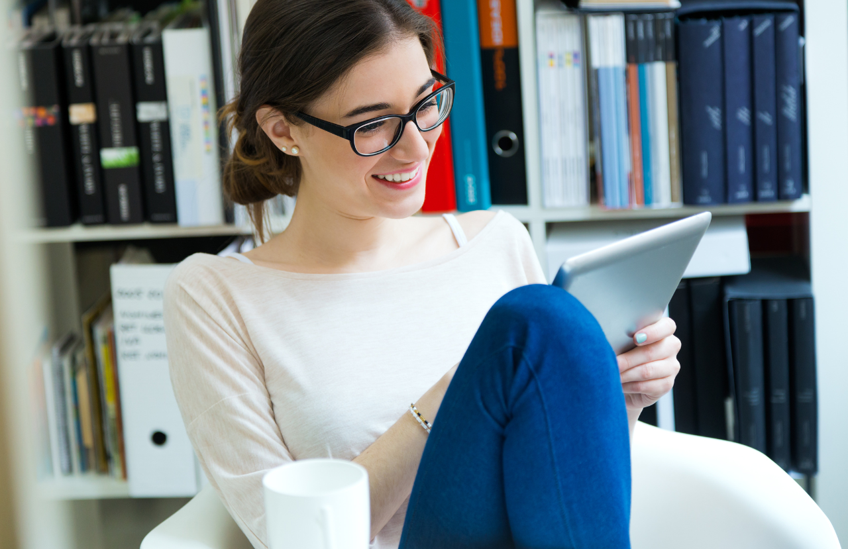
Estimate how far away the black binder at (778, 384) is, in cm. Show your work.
Opposite edges: (775, 299), (778, 465)
True size ≈ 25.0 cm
Apparent size = sqrt((778 - 775)^2 + (465 - 299)^2) = 166 px
Focal length ≈ 1980 px
Distance = focal length * true size / apparent size = 1980 * 25.0 / 166 = 298.2 cm
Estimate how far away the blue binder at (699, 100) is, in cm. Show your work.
Opposite edges: (699, 18), (703, 204)
True size ≈ 27.5 cm
Apparent size = sqrt((703 - 699)^2 + (204 - 18)^2) = 186 px
Distance = focal length * true size / apparent size = 1980 * 27.5 / 186 = 292.7 cm
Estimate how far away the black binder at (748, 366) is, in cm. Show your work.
Opposite edges: (744, 299), (754, 448)
True size ≈ 22.4 cm
Apparent size = sqrt((754 - 744)^2 + (448 - 299)^2) = 149 px
Distance = focal length * true size / apparent size = 1980 * 22.4 / 149 = 297.7 cm
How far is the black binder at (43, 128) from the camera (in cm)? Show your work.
Opposite edges: (37, 32), (54, 226)
True size ≈ 29.6 cm
Apparent size = sqrt((54 - 37)^2 + (226 - 32)^2) = 195 px
Distance = focal length * true size / apparent size = 1980 * 29.6 / 195 = 300.6 cm
